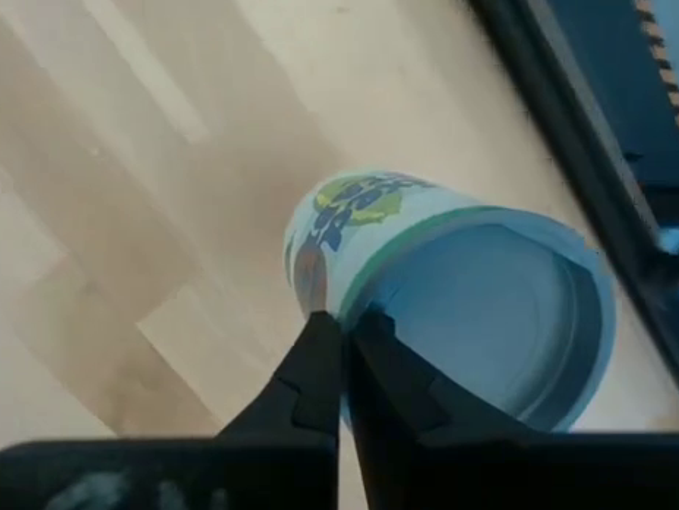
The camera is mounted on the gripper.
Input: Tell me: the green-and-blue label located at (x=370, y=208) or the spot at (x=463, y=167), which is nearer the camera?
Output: The green-and-blue label located at (x=370, y=208).
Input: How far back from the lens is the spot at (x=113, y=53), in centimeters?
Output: 21.5 centimeters.
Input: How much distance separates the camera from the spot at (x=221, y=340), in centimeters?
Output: Approximately 25.2 centimeters.
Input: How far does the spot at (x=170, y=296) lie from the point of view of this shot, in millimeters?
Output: Looks like 241 millimeters.
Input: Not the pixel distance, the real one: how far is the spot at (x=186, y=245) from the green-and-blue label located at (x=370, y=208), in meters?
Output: ~0.148 meters
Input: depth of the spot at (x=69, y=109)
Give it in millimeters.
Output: Looks like 214 millimeters.
